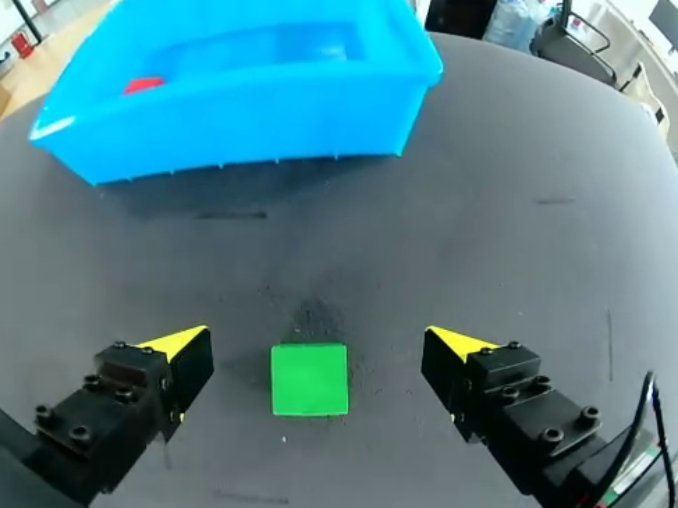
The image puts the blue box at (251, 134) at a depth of 13.4 centimetres.
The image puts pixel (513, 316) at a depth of 14.2 centimetres.
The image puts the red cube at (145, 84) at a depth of 13.9 centimetres.
